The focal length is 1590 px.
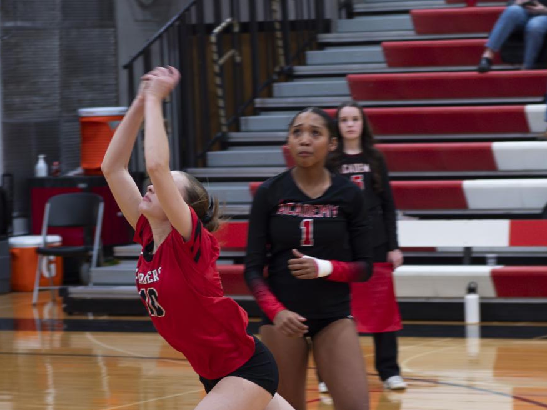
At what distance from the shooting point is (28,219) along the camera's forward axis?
693 inches

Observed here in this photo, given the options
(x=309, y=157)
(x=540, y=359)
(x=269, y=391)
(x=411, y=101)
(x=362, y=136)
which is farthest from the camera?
(x=411, y=101)

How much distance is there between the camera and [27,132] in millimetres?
17767

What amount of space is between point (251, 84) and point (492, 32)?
9.31 ft

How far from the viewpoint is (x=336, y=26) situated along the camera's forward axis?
17.9 meters

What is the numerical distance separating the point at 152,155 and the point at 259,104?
12.0 m

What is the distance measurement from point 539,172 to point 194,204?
378 inches

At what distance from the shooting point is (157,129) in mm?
5097

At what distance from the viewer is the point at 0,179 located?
1738 centimetres

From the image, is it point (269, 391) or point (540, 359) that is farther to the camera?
point (540, 359)

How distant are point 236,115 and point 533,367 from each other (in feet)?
21.9

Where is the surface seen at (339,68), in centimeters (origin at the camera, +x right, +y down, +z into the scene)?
(71, -147, 1717)

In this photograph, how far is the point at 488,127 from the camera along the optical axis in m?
15.2

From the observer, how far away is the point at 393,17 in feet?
57.8

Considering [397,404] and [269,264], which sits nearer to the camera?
[269,264]

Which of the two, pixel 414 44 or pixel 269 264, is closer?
pixel 269 264

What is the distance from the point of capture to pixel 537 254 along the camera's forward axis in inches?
540

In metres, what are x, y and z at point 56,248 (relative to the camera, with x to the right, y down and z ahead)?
(-2.14, 0.43, 15.73)

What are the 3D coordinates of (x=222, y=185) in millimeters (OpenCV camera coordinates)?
(-501, -186, 15597)

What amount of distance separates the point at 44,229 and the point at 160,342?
3363 millimetres

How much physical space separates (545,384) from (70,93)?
942 cm

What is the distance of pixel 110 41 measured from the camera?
61.6 feet

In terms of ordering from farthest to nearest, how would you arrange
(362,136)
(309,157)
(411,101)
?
(411,101) → (362,136) → (309,157)
